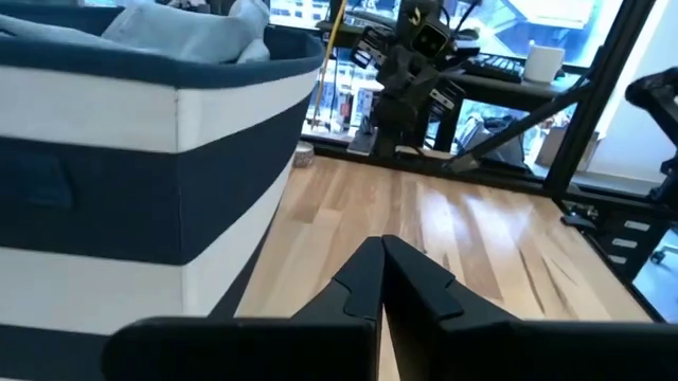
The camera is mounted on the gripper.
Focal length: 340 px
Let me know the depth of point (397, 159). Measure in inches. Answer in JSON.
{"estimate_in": 34.6}

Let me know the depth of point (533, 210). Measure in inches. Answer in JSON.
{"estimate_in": 30.8}

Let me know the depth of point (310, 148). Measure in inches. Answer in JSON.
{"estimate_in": 32.0}

